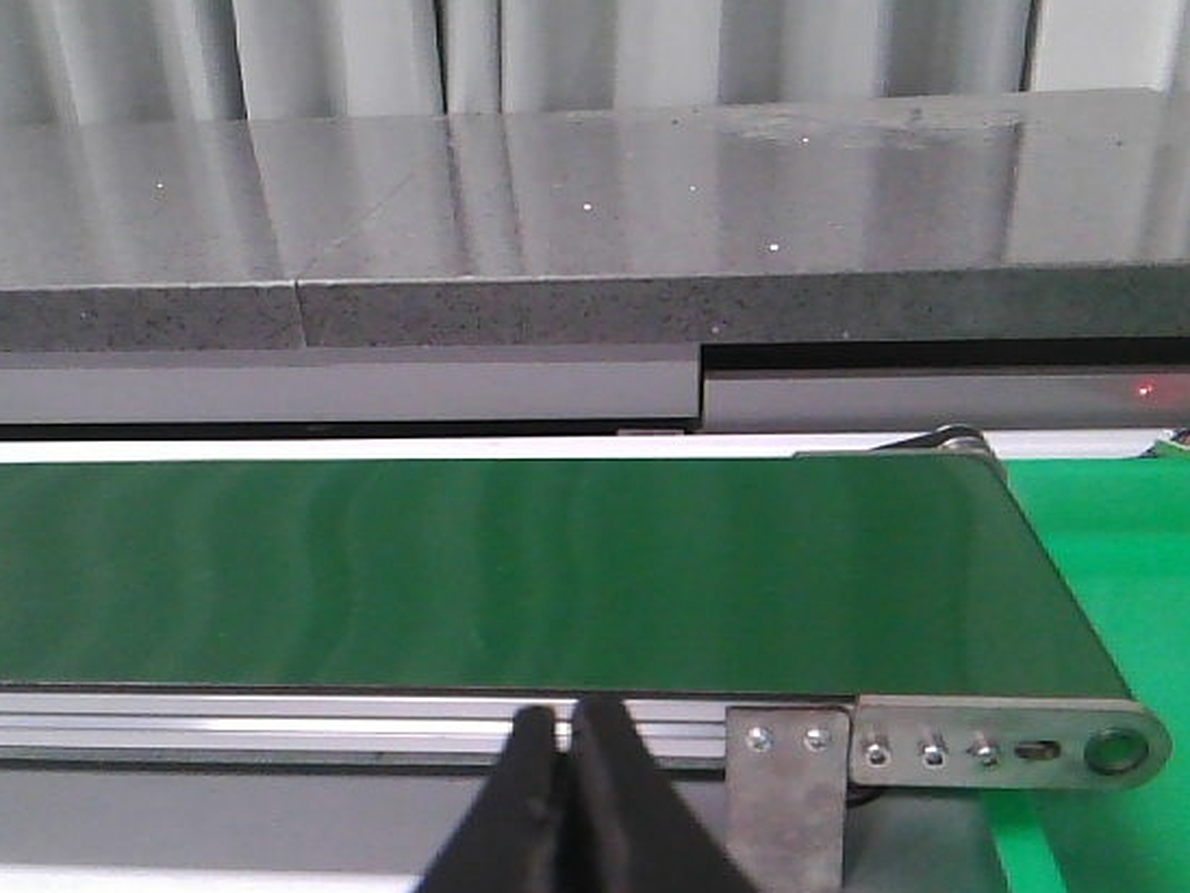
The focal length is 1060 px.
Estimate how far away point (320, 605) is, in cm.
35.5
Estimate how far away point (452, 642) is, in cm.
33.2
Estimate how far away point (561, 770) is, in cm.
9.7
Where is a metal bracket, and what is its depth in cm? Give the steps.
Location: (787, 752)
Endpoints: (728, 800), (845, 800)
Size in pixels = 845 - 728 = 117 px
Real size: about 3.3 cm
Distance = focal length * real size / size in pixels = 1060 * 3.3 / 117 = 29.9 cm
